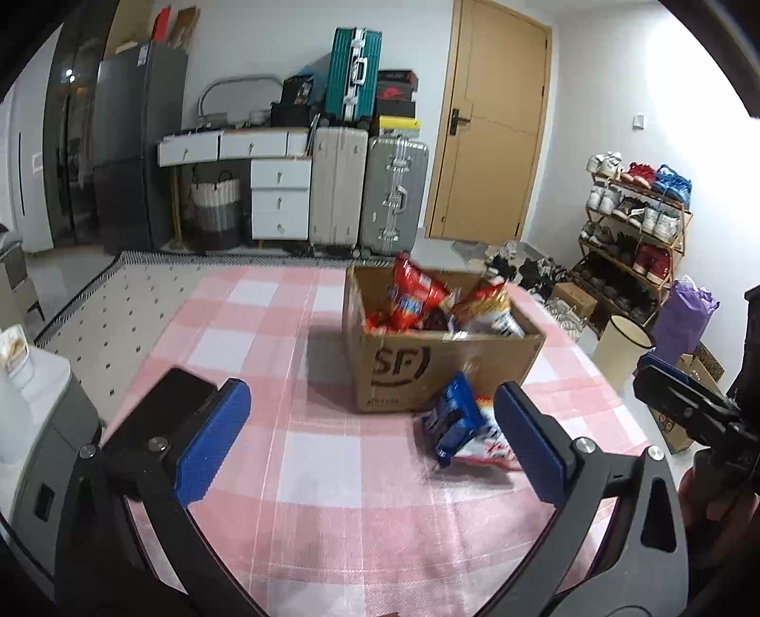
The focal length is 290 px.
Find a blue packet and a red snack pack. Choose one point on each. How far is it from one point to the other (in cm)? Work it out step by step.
Blue packet: pixel (455, 420), depth ≈ 24.1 cm
Red snack pack: pixel (415, 292), depth ≈ 33.5 cm
Offset in the image plane ≈ 12.0 cm
Depth offset = 33.5 − 24.1 = 9.4 cm
Straight-line distance = √(offset in the image plane² + depth offset²) = √(12.0² + 9.4²) = 15.2 cm
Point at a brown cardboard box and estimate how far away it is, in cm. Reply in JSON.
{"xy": [582, 303], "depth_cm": 126.9}
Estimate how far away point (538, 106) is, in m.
1.80
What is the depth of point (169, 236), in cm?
170.3
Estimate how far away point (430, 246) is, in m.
2.15
